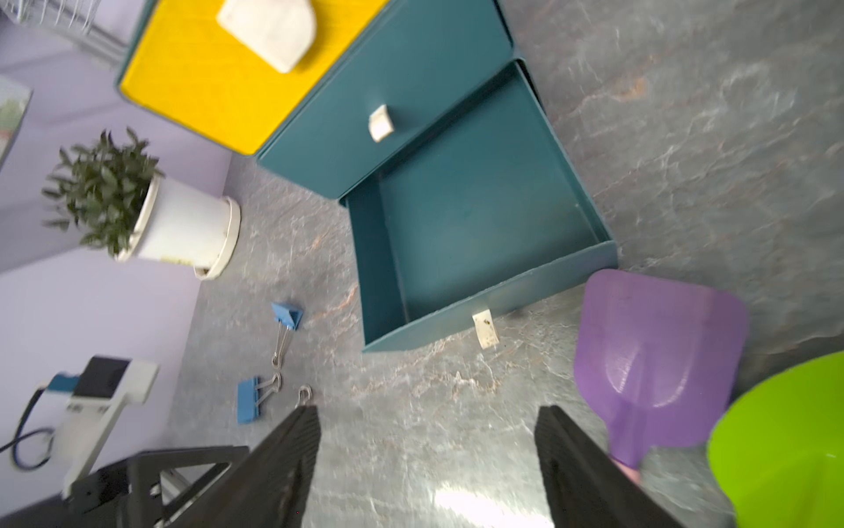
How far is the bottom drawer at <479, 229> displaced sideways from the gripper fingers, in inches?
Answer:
It's 1.9 in right.
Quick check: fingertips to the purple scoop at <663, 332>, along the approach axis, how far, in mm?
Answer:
69 mm from the fingertips.
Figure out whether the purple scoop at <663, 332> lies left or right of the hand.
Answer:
The purple scoop at <663, 332>? right.
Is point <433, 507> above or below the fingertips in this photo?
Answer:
In the photo, point <433, 507> is below the fingertips.
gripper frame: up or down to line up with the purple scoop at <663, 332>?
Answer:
Move down.
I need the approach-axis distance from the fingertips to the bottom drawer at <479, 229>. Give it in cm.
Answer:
18.5 cm from the fingertips.
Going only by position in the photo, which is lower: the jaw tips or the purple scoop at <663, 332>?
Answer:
The jaw tips are lower in the photo.
